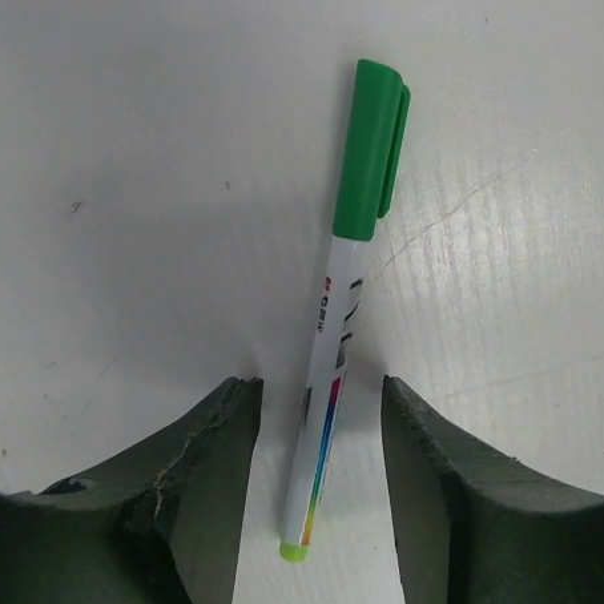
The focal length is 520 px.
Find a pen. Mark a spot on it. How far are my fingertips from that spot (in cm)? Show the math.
Where the fingertips would meet: at (316, 387), depth ≈ 14.9 cm
Pen: at (382, 96), depth ≈ 12.0 cm
Forward = object depth - fingertip depth = 12.0 - 14.9 = -2.9 cm
Right of the fingertips ≈ 1.5 cm
Down from the fingertips ≈ -7.1 cm
Straight-line distance = √(forward² + right² + down²) = √((-2.9)² + 1.5² + (-7.1)²) = 7.8 cm
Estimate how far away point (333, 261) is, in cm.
13.5
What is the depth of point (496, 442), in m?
0.16
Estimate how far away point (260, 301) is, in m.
0.14
